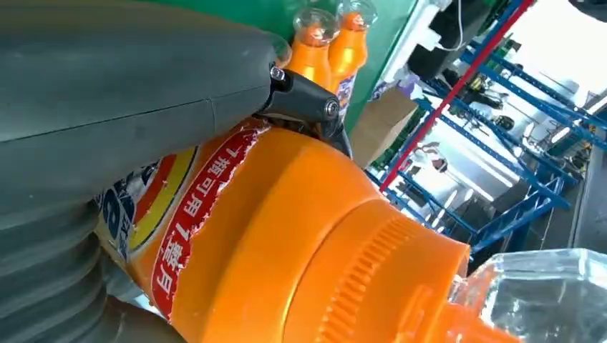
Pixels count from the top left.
distance from camera to point (301, 66) - 45.2 cm
point (353, 129) depth from viewpoint - 104.0 cm
Distance (point (301, 66), point (353, 129)) - 61.2 cm
